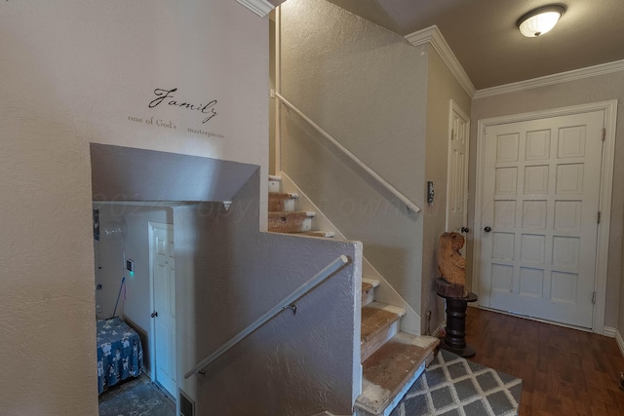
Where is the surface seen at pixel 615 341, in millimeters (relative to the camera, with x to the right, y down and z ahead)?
(2675, 1176, 2395)

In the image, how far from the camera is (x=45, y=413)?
1023 millimetres

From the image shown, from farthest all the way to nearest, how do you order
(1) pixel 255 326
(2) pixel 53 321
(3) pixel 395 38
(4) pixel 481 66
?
(4) pixel 481 66 > (3) pixel 395 38 > (1) pixel 255 326 > (2) pixel 53 321

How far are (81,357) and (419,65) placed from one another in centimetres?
252

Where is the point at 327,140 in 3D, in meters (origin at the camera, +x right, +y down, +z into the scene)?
(0.14, -0.62, 2.51)

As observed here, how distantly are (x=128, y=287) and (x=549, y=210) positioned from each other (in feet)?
17.1

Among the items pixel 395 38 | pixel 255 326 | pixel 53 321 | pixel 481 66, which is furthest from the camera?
pixel 481 66

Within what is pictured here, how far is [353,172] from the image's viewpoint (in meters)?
2.35

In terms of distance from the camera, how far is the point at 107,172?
1.29 metres

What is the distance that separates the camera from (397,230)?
83.4 inches

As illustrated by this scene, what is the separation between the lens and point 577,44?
213 cm

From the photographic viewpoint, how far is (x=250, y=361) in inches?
75.2

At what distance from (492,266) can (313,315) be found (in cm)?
255

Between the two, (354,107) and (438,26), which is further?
(354,107)

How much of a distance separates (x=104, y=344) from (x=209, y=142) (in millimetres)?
3299

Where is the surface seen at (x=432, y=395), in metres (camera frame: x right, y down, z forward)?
(0.74, 1.15, 1.66)

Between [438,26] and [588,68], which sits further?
[588,68]

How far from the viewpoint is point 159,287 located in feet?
10.4

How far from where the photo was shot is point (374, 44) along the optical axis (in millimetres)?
2199

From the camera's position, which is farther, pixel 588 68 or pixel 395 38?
pixel 588 68

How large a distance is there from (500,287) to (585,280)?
0.69 meters

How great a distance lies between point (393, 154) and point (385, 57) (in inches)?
30.3

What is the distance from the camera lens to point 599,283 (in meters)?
2.52
